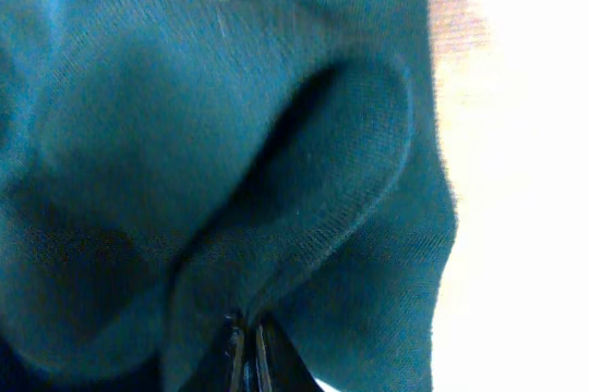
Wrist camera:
Q1. How far ahead, along the approach direction, is the garment seen at (202, 179) from the gripper fingers, in millimeters? Leave out the unit.
A1. 39

Q2. Would you say the garment seen at (202, 179) is left or right of the gripper?
A2. left

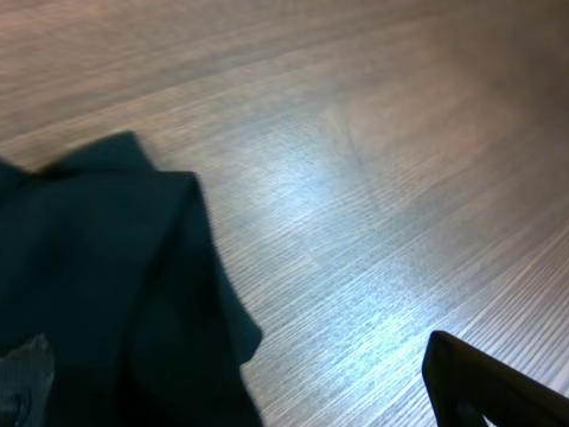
Q3. How far ahead, along the approach direction, is the black garment seen at (65, 253) from the gripper fingers, in millimeters? Leave out the unit.
A3. 100

Q4. Would you say the black garment seen at (65, 253) is left or right of the gripper?
A4. left

